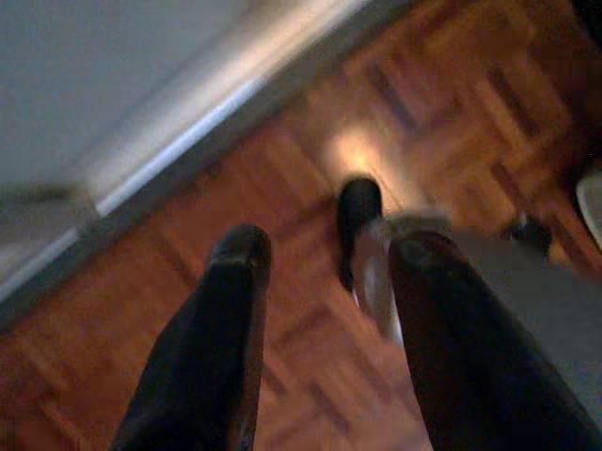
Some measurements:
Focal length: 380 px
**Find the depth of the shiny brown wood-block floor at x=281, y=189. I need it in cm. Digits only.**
62.7

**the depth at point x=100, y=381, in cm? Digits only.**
67.2

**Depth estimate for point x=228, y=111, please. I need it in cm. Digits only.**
52.5

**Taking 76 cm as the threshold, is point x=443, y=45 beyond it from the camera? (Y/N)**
N

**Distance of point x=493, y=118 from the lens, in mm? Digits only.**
614

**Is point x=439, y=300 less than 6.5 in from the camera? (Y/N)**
Y

